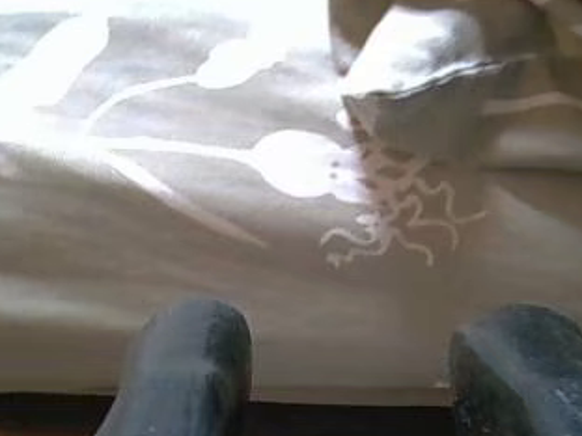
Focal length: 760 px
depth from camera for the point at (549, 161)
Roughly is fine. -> 0.23 m
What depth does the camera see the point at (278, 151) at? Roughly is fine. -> 0.24 m
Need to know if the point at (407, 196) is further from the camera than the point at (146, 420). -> yes
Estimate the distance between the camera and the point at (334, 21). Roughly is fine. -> 0.25 m
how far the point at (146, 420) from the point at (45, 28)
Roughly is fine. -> 0.21 m
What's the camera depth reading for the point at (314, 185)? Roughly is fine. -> 0.24 m
